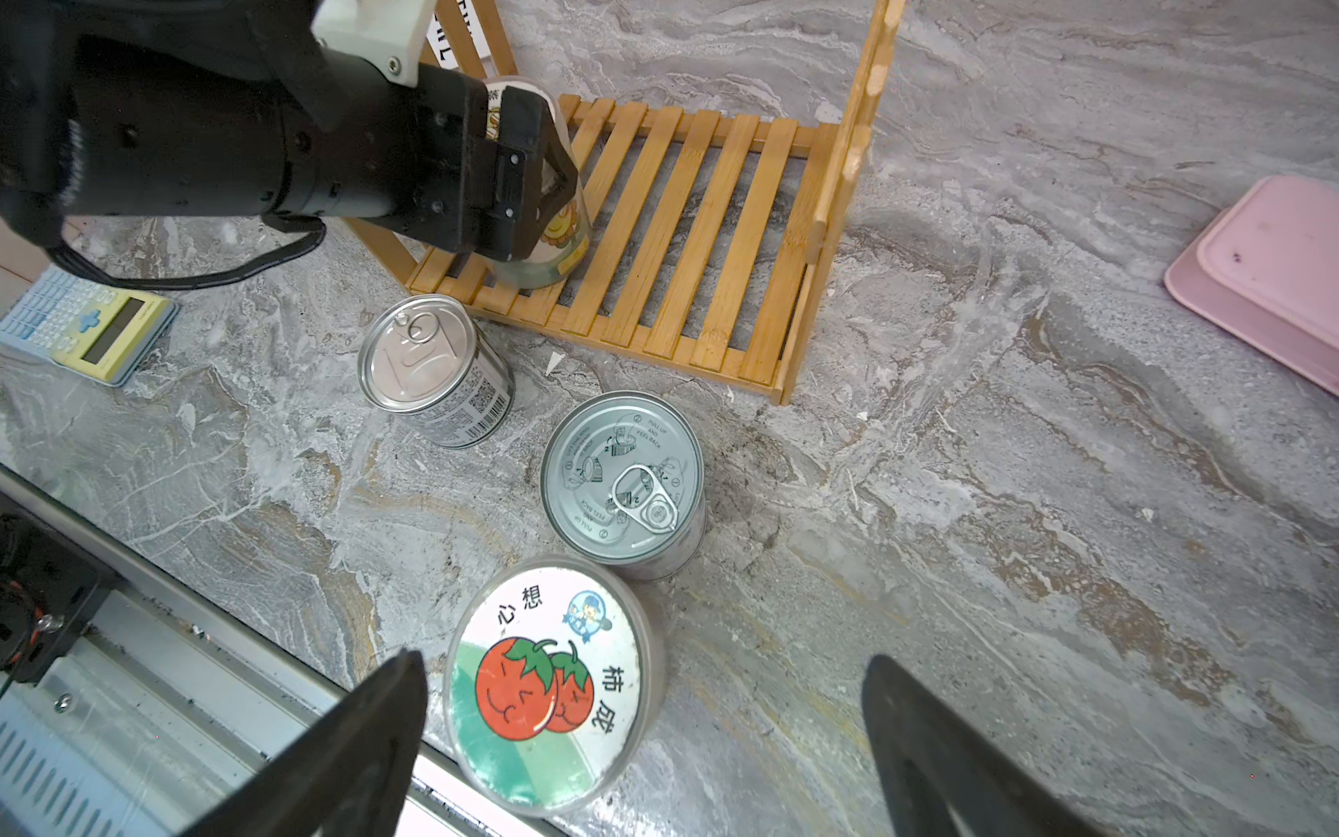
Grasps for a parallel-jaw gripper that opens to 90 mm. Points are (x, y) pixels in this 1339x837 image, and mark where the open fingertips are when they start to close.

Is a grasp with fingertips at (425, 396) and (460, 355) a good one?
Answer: No

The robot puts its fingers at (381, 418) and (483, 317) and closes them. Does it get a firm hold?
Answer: Yes

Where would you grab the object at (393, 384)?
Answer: [[392, 430], [491, 324]]

